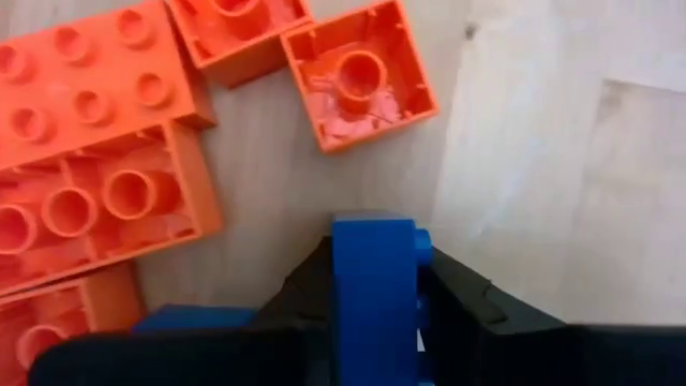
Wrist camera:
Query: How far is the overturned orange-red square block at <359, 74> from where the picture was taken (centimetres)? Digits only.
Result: 9.4
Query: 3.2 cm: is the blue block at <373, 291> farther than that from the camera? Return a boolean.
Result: true
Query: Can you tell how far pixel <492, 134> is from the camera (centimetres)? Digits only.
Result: 10.7
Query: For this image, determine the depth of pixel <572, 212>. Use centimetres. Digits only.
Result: 10.9
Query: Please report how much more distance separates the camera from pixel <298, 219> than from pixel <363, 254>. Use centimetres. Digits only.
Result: 2.5
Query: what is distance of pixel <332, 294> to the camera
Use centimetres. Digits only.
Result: 7.3
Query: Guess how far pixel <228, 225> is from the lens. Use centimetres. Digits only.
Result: 10.5
